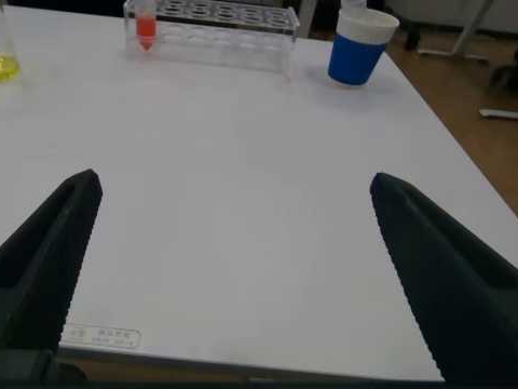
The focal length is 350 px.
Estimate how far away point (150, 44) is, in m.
0.51
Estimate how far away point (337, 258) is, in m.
0.28
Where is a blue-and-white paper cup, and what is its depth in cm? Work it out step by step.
Pixel: (367, 26)
Endpoints: (334, 42), (382, 51)
Size in the image = sqrt((382 - 334)^2 + (51 - 42)^2) = 49 px
Real size: about 6.3 cm
Distance = focal length * real size / size in the image = 350 * 6.3 / 49 = 45.0 cm
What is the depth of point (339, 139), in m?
0.40
